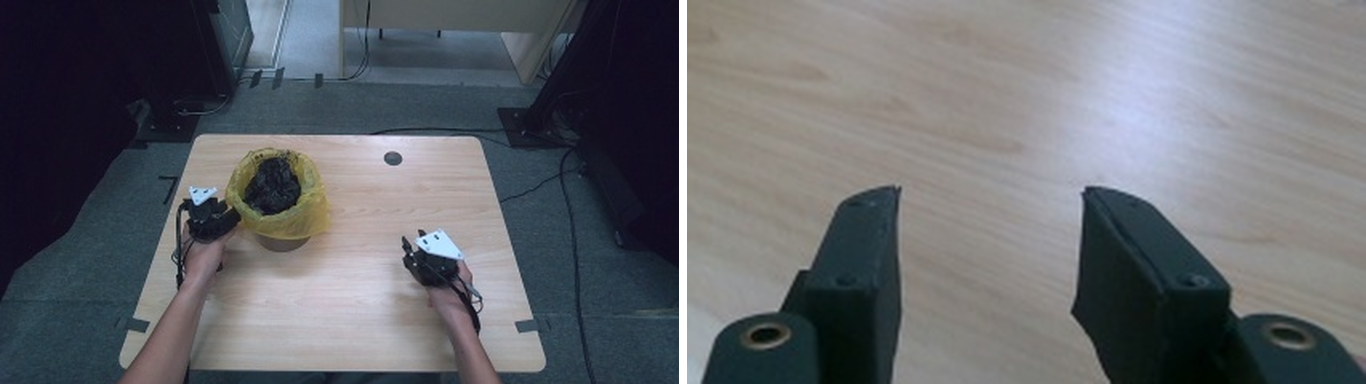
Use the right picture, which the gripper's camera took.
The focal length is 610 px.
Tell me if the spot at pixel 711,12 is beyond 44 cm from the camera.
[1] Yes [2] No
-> [2]
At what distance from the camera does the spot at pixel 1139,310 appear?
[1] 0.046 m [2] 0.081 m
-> [2]
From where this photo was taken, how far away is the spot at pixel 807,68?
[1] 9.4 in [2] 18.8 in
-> [1]
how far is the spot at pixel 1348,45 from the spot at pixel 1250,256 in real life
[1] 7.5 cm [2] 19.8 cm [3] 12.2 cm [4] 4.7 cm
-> [2]
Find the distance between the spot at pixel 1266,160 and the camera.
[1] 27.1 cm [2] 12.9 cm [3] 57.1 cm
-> [1]
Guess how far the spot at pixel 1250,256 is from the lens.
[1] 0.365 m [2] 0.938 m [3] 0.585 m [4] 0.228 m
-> [4]
